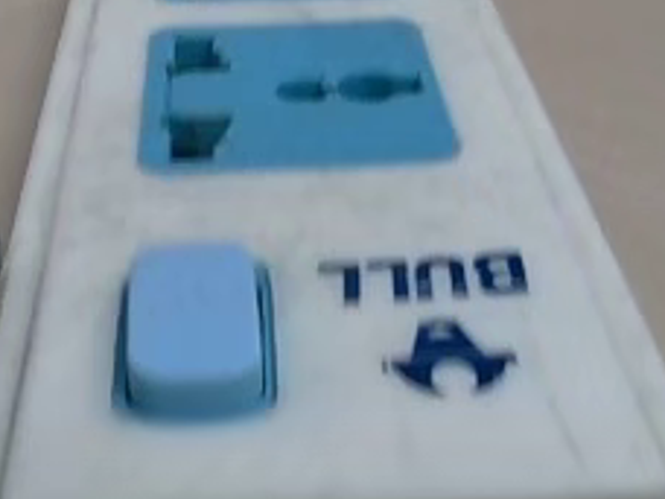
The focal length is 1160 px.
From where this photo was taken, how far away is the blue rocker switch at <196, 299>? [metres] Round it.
0.09 metres
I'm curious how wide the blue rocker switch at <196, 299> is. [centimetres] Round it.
1 centimetre
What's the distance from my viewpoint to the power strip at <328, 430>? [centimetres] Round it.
9 centimetres
